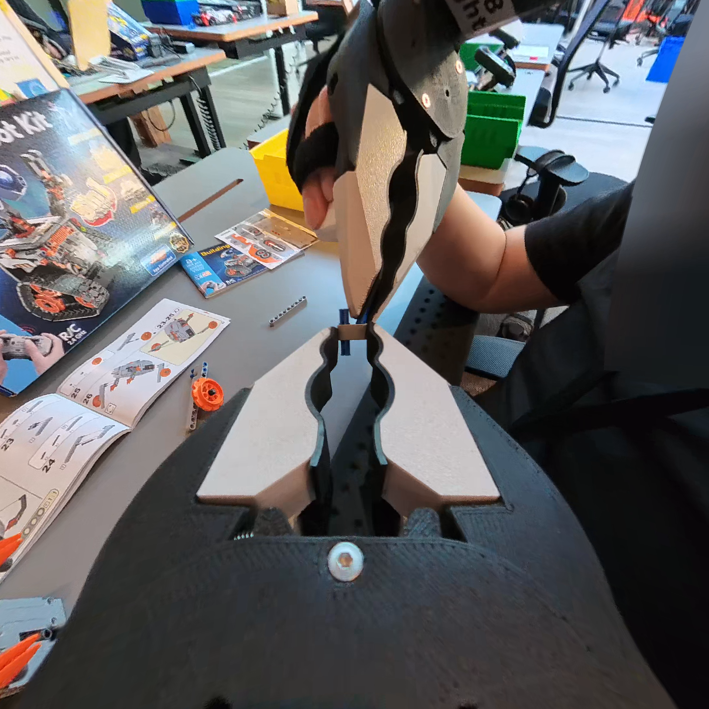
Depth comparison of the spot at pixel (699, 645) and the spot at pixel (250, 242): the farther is the spot at pixel (250, 242).
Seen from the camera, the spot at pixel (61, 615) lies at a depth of 24.1 cm.
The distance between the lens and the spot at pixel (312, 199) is 15.8 cm.
